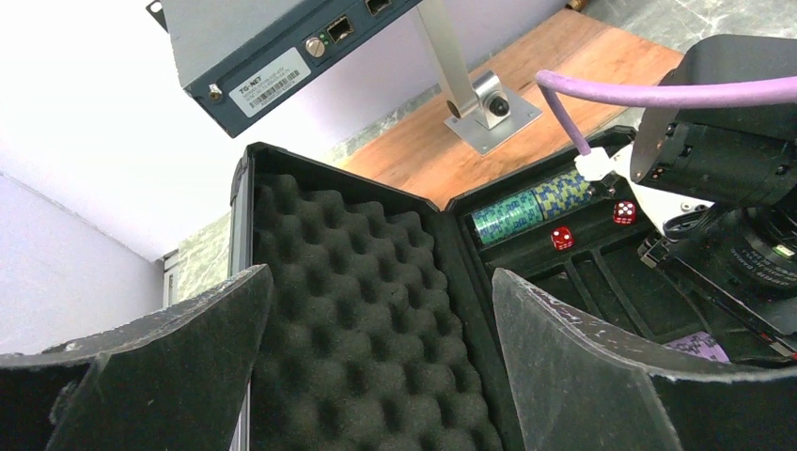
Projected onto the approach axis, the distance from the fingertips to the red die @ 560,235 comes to 17.7 cm.
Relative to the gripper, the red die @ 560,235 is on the right.
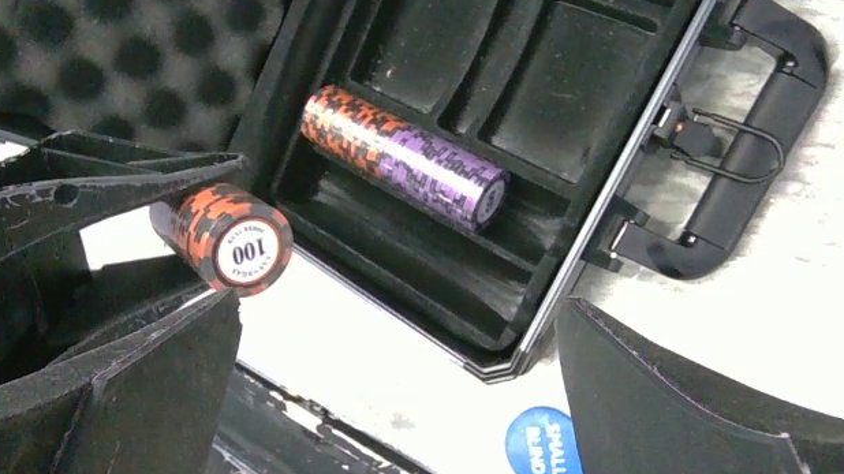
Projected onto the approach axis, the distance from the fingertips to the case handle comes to 10.0 cm.
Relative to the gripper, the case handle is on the right.
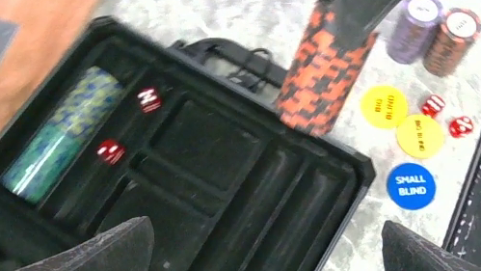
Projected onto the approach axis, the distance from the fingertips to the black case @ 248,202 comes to 16.0 cm.
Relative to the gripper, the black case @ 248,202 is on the left.
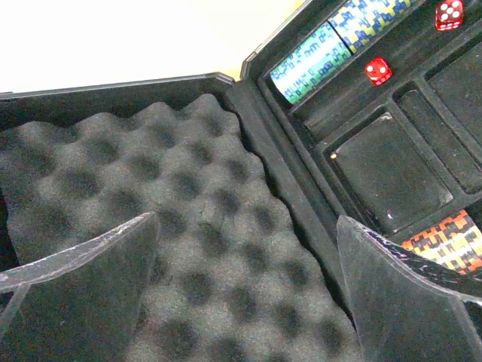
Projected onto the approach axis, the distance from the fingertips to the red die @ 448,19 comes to 18.0 cm.
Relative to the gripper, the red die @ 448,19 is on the right.
